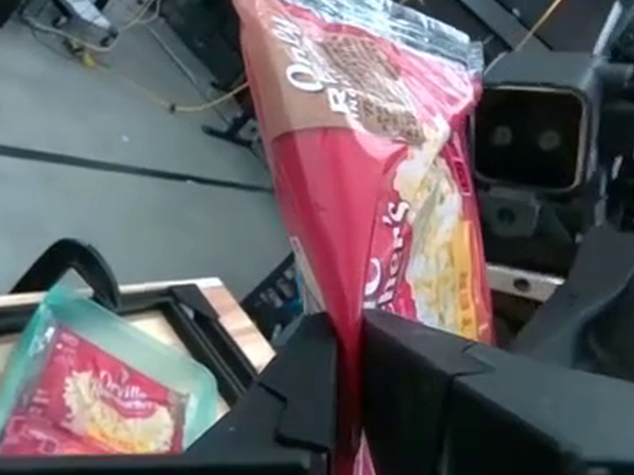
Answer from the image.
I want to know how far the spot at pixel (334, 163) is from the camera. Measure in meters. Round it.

0.1

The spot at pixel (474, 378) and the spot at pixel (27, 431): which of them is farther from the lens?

spot at pixel (27, 431)

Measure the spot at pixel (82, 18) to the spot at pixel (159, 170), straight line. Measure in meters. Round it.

1.2

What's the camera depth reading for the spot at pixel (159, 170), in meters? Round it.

3.5

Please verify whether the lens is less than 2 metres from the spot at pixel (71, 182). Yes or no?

No

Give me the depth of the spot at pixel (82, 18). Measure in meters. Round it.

3.7

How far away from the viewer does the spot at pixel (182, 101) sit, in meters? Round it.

4.7

